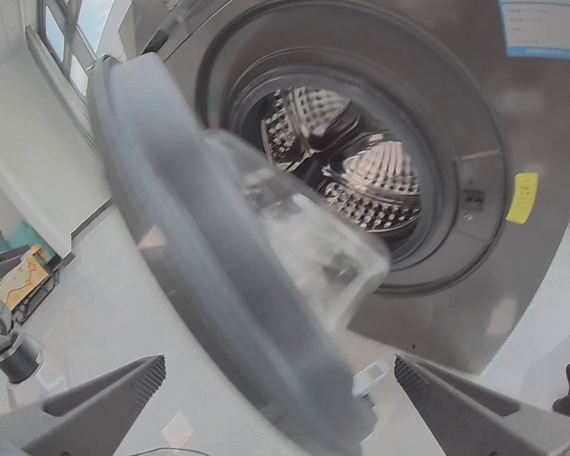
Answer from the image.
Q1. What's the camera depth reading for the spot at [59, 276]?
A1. 2.00m

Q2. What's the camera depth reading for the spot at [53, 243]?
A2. 2.01m

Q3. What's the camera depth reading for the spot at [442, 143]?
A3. 0.19m

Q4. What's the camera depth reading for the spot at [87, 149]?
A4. 2.51m

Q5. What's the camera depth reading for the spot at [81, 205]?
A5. 2.55m

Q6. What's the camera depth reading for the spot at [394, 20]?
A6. 0.14m

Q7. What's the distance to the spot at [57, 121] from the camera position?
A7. 2.14m

